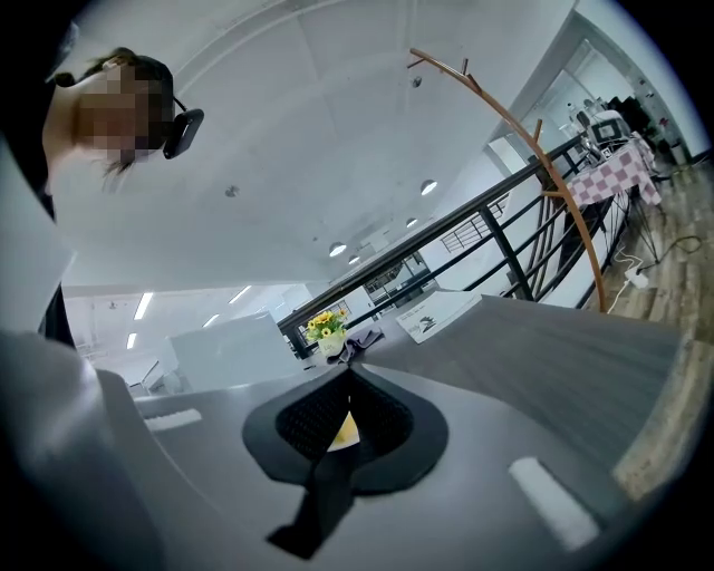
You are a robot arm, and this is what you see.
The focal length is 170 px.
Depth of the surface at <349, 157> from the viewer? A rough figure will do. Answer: 10 feet
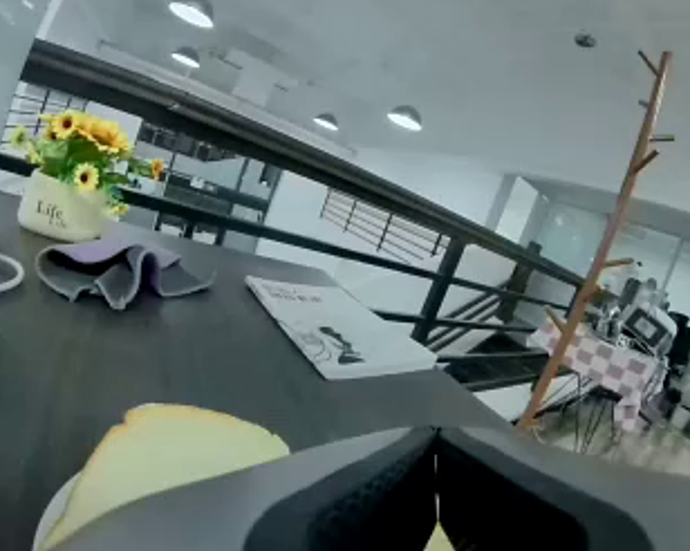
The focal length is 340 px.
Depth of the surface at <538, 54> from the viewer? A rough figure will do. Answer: 10 feet
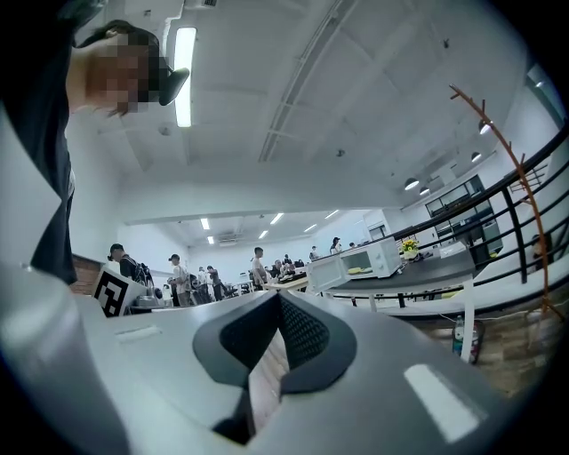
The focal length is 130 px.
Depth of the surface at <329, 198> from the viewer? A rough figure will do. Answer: 11 feet
